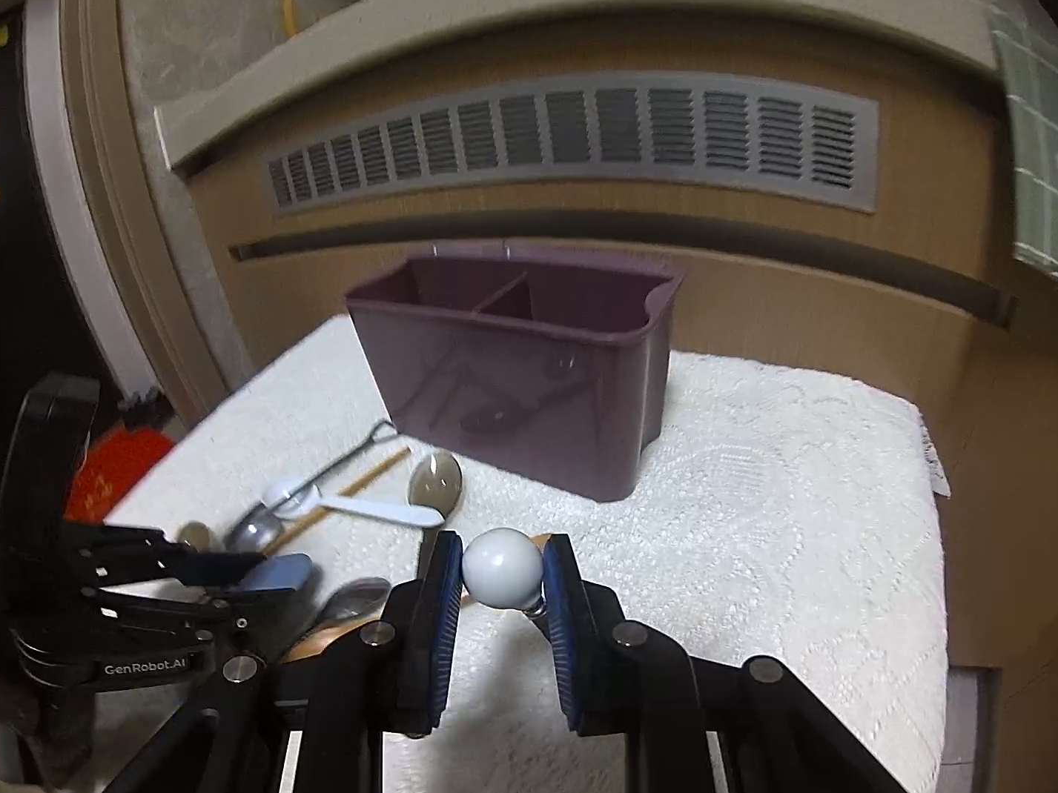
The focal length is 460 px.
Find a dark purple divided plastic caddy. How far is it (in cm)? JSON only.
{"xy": [527, 363], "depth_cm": 20.8}
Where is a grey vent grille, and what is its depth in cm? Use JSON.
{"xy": [696, 129], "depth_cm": 23.4}
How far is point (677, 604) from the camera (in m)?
0.190
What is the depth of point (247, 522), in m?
0.259
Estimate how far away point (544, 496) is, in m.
0.256
